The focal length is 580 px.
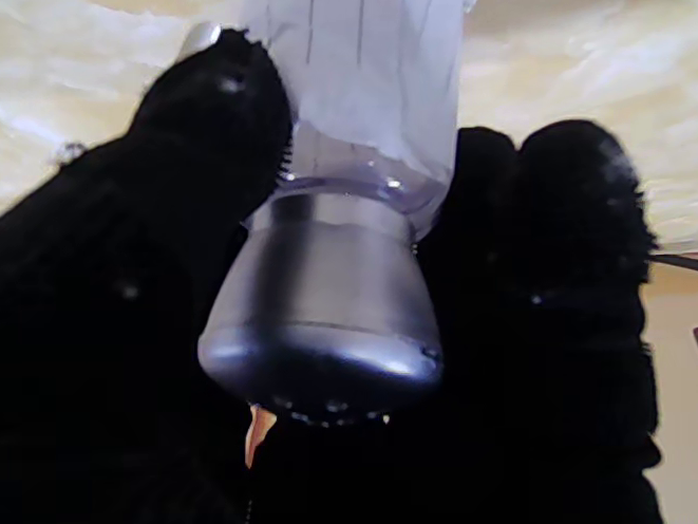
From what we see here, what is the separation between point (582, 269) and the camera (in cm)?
9.5

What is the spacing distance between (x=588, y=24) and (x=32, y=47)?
0.480 ft

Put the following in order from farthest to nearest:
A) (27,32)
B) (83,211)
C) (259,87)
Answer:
(27,32), (259,87), (83,211)

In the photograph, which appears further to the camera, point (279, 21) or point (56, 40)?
point (56, 40)

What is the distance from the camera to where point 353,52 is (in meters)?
0.11

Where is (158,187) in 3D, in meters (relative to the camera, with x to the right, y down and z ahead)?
(-0.025, -0.010, 0.074)

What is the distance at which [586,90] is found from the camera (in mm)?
183

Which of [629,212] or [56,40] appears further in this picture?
[56,40]

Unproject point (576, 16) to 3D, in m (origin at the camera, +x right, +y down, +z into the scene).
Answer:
(0.056, -0.061, 0.151)

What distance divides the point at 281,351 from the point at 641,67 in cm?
14.4

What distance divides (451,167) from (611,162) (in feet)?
0.09

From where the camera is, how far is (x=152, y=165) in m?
0.07

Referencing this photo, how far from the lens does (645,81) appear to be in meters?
0.18

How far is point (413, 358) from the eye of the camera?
0.09 meters

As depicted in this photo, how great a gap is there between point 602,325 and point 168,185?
0.07 m

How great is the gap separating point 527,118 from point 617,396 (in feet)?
0.40

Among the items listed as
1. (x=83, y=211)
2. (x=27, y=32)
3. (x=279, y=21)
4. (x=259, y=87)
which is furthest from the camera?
(x=27, y=32)

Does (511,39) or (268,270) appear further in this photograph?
(511,39)

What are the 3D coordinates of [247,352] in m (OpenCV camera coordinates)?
(-0.016, 0.014, 0.087)

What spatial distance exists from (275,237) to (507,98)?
0.386ft

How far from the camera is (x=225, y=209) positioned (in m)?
0.08

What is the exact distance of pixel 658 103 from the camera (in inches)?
7.58

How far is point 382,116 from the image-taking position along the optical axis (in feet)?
0.34
